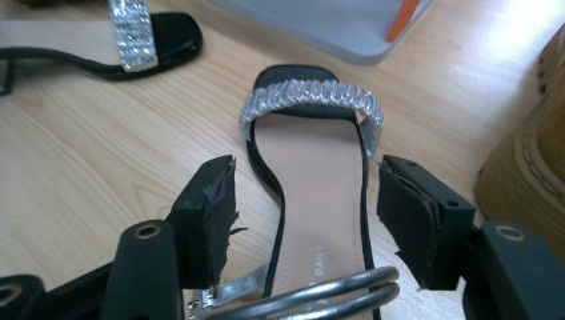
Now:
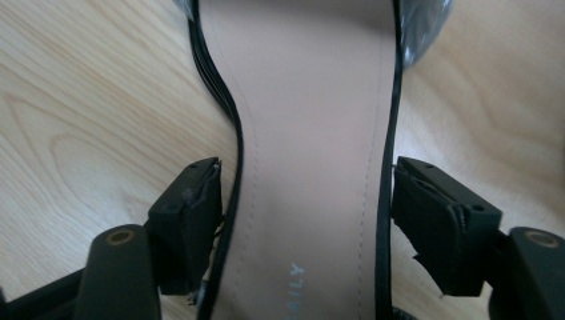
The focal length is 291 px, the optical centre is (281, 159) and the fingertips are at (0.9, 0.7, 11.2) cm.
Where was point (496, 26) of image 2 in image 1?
[415, 139]
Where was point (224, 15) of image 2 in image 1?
[268, 138]
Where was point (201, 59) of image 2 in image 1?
[256, 160]
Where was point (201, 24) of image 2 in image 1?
[256, 142]
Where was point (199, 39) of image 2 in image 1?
[254, 149]
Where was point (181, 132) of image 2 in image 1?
[241, 202]
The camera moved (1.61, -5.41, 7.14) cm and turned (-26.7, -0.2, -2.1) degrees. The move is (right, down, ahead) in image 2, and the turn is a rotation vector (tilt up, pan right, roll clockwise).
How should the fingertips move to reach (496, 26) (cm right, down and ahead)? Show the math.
In image 1: (415, 139)
Lens distortion: small
Corrected for the turn = (415, 139) rotated by (26.7, 0.2, 2.1) degrees = (441, -7)
Shift in x = 441 - 496 = -55 px
Pixels from centre = 441 - 281 = 160 px
Depth = (focal length * move right - pixels from centre * move ahead) / shift = (291 * 1.61 - 160 * 7.14) / (-55) = (468.51 - 1142.4) / (-55) = -673.89 / (-55) = 12.3 cm
Right of the camera: about 9.2 cm
Down from the camera: about -5.7 cm
From the fingertips = (right, down, depth) - fingertips = (9.2, -5.7, 12.3) - (0.9, 0.7, 11.2) = (8.3, -6.4, 1.1) cm
Between the fingers? no
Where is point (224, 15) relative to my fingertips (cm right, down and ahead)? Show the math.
In image 1: (268, 138)
Lens distortion: small
Corrected for the turn = (268, 138) rotated by (26.7, 0.2, 2.1) degrees = (271, -15)
Shift in x = 271 - 224 = 47 px
Pixels from centre = 271 - 281 = -10 px
Depth = (focal length * move right - pixels from centre * move ahead) / shift = (291 * 1.61 - (-10) * 7.14) / 47 = (468.51 - (-71.4)) / 47 = 539.91 / 47 = 11.5 cm
Right of the camera = (x - centre x) * depth / focal length = (224 - 281) * 11.5 / 291 = -2.3 cm
Down from the camera = (y - centre y) * depth / focal length = (15 - 159) * 11.5 / 291 = -5.7 cm
From the fingertips = (right, down, depth) - fingertips = (-2.3, -5.7, 11.5) - (0.9, 0.7, 11.2) = (-3.2, -6.4, 0.3) cm
Between the fingers? no
